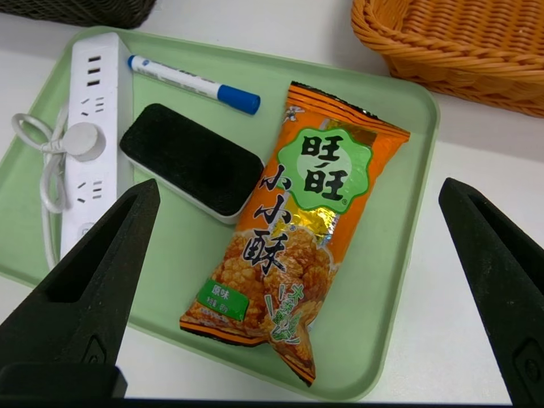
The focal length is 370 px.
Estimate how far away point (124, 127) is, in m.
0.335
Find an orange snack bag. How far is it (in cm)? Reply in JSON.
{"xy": [286, 243], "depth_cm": 24.6}
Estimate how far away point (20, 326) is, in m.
0.066
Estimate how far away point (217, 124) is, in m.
0.343
